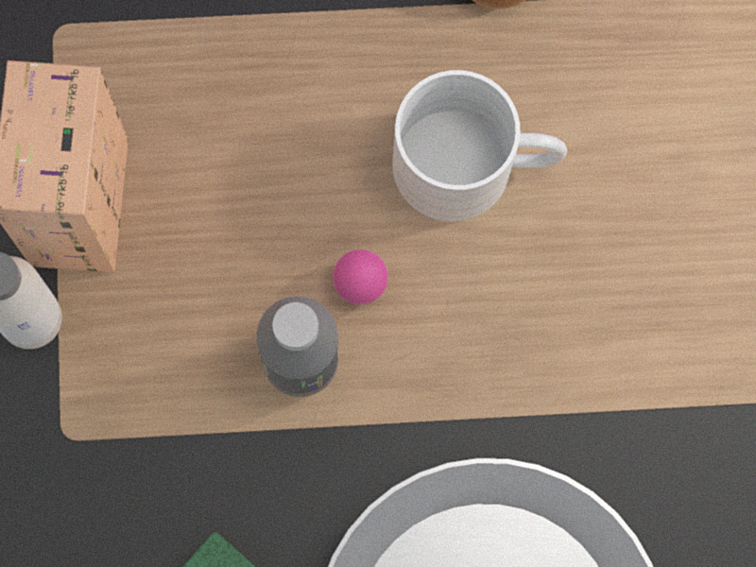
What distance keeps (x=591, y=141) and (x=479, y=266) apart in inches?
5.02

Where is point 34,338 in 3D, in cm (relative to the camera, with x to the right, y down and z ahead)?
(-24.2, 3.9, 131.0)

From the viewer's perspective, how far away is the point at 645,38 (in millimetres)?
1398

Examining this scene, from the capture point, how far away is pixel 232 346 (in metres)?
1.340

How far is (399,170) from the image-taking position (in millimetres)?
1327

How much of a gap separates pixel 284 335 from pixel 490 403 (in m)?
0.190

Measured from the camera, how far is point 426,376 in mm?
1337

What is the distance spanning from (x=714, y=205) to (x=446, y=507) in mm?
300

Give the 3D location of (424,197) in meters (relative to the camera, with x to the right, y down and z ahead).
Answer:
(0.033, -0.062, 1.321)

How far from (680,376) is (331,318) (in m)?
0.268

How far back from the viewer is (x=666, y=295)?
1353 mm

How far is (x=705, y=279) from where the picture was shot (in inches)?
53.41

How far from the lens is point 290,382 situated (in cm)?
127.6

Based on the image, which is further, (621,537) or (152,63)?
(152,63)

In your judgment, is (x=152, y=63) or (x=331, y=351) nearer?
(x=331, y=351)

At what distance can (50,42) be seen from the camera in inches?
54.82

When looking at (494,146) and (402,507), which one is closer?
(402,507)
